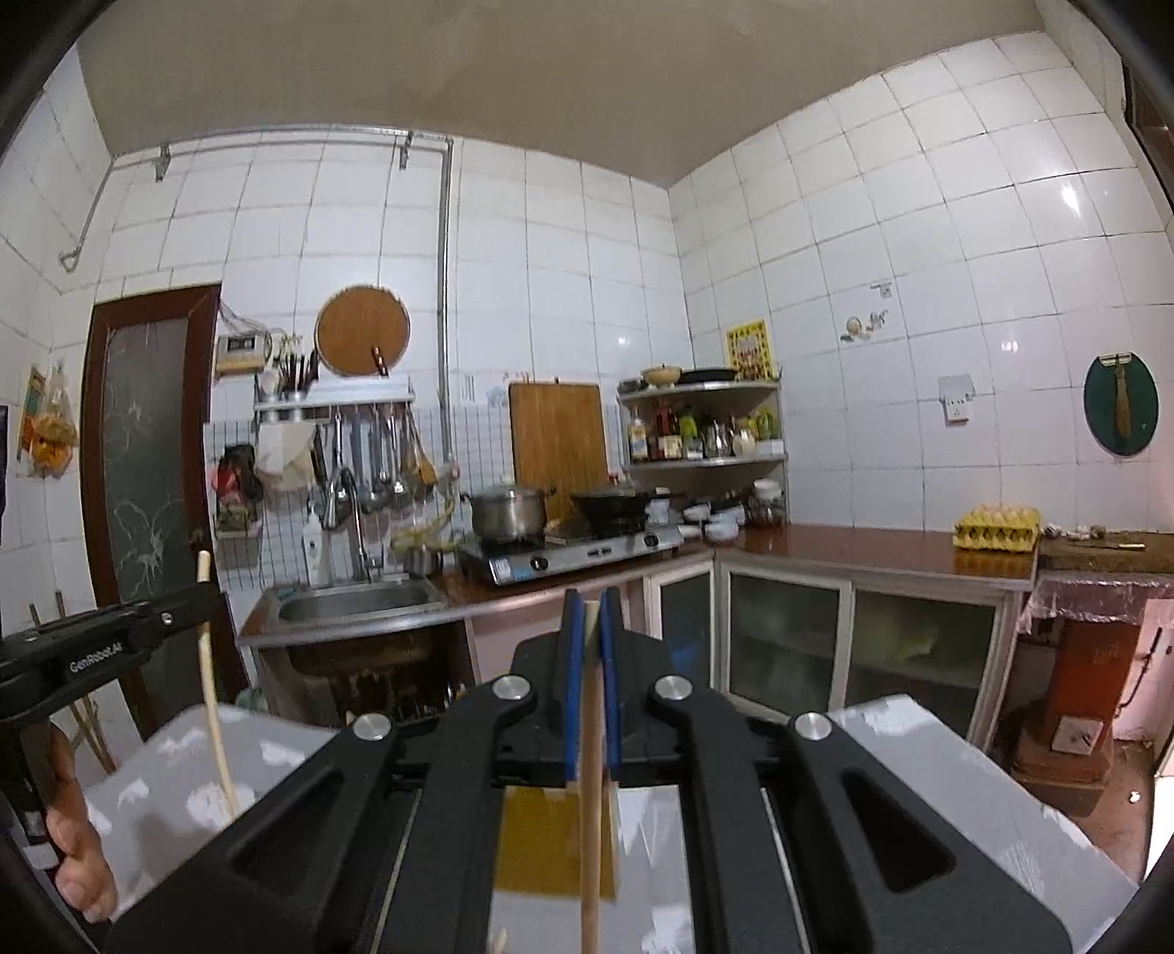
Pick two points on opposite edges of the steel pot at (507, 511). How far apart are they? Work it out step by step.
True size ~ 17.5 cm
Edge pixels: (506, 484), (514, 540)
Apparent size = sqrt((514 - 506)**2 + (540 - 484)**2) = 57 px
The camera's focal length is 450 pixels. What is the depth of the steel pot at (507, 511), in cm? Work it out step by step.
Distance from the camera = focal length * true size / apparent size = 450 * 17.5 / 57 = 138.2 cm
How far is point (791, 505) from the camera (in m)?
1.914
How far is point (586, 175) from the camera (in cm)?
202.4
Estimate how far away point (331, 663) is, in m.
0.986
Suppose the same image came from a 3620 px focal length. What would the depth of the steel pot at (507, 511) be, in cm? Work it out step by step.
Distance from the camera = focal length * true size / apparent size = 3620 * 17.5 / 57 = 1111.4 cm
